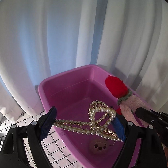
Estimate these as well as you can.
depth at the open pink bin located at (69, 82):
0.30 m.
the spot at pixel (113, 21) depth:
0.23 m.
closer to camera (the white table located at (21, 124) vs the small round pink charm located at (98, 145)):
The small round pink charm.
